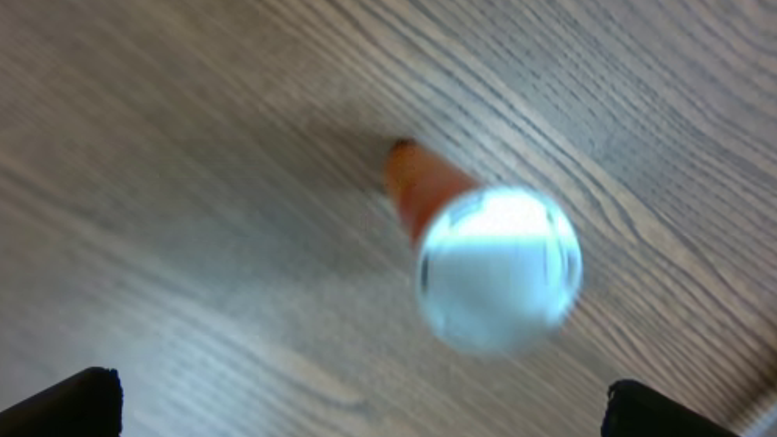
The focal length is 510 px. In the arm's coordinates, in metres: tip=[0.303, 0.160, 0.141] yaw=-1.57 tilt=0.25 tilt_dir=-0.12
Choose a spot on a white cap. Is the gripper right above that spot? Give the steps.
White cap: at (500, 255)
Going straight down, the gripper lands at: (349, 226)
Offset right in the picture ≈ 0.028 m
Offset up in the picture ≈ 0.025 m (measured parallel to the ground, though from here the point appears below the landing spot)
Picture right, in the arm's axes = (cos(yaw), sin(yaw)) = (cos(-1.57), sin(-1.57)) = (0.001, -1.000)
Picture up, in the arm's axes = (-sin(yaw), cos(yaw)) = (1.000, 0.001)
Move = offset right × picture right + offset up × picture up = 0.028 × (0.001, -1.000) + 0.025 × (1.000, 0.001) = (0.025, -0.028) m
Goal = tip + move = (0.303, 0.160) + (0.025, -0.028) = (0.328, 0.132) m
Distance to move = √(0.025² + (-0.028)²) = 0.038 m
Lined up (within 0.02 m)? 0.038 ≥ 0.02, so no
